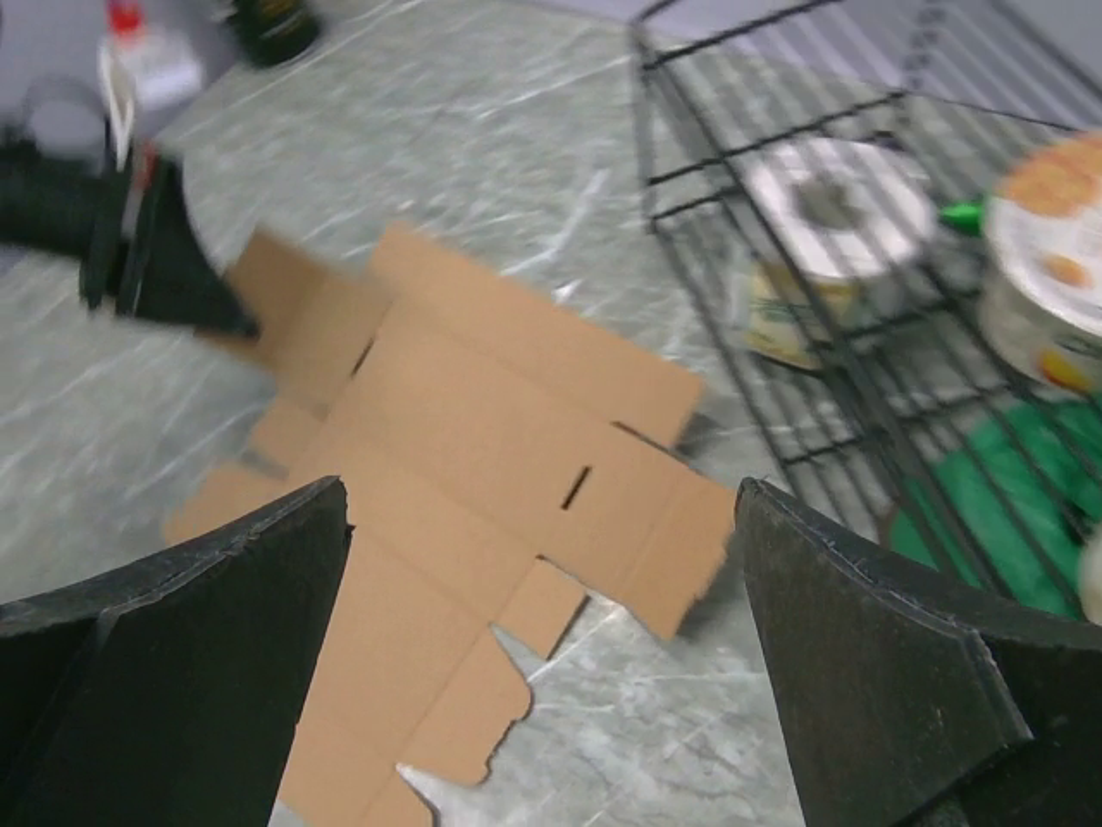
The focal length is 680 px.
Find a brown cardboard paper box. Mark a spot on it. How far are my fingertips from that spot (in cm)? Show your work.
Where the fingertips would meet: pixel (539, 493), depth ≈ 14.9 cm
Brown cardboard paper box: pixel (495, 431), depth ≈ 43.2 cm
Forward = object depth − fingertip depth = 43.2 − 14.9 = 28.3 cm
Right of the fingertips ≈ -3.9 cm
Down from the fingertips ≈ -0.4 cm
Distance = √(forward² + right² + down²) = √(28.3² + (-3.9)² + (-0.4)²) = 28.6 cm
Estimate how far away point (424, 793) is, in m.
0.365
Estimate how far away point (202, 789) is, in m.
0.091
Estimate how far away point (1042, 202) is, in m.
0.239
